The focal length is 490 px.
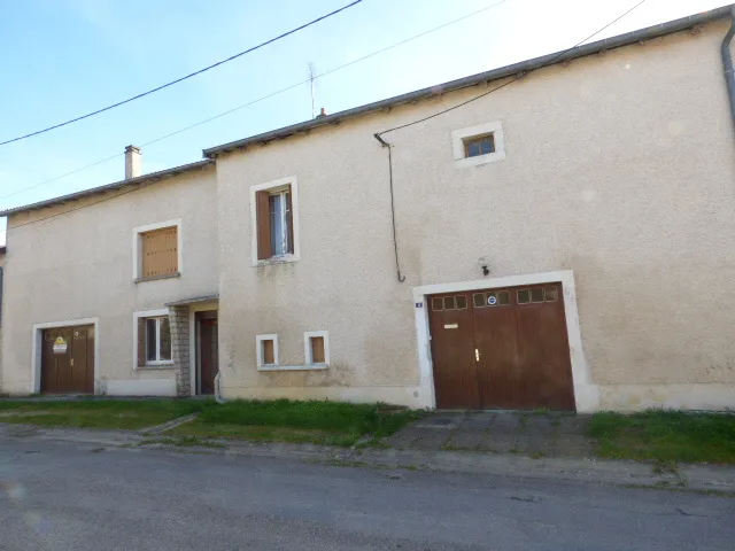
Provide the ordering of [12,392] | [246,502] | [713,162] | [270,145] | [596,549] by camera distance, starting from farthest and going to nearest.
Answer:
[12,392], [270,145], [713,162], [246,502], [596,549]

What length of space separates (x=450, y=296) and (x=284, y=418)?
3864mm

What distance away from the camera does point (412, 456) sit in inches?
268

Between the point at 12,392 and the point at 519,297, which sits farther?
the point at 12,392

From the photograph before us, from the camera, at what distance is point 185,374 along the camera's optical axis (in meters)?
12.8

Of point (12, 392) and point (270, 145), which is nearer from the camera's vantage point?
point (270, 145)

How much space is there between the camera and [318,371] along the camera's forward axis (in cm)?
1025

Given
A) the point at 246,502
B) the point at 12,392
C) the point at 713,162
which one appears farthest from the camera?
the point at 12,392

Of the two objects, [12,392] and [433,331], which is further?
[12,392]

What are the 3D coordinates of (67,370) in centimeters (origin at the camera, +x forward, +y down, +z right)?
(1486, 286, -908)

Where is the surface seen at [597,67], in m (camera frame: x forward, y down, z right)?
(8.48, -3.60, 3.97)

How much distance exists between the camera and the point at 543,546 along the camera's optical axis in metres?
3.78

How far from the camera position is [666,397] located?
25.1 feet

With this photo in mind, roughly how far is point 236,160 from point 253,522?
9.10 m

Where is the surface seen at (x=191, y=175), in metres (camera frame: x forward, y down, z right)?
(13.27, -2.71, -4.76)

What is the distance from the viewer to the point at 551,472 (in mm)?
5844

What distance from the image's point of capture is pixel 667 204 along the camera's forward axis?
25.8 feet

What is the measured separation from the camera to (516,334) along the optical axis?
886 cm

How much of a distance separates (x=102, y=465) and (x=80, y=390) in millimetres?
8983

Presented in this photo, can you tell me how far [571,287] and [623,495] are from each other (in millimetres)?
3998

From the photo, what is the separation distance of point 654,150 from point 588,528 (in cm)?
636

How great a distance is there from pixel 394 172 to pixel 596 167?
3694 mm

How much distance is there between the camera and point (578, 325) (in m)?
8.23
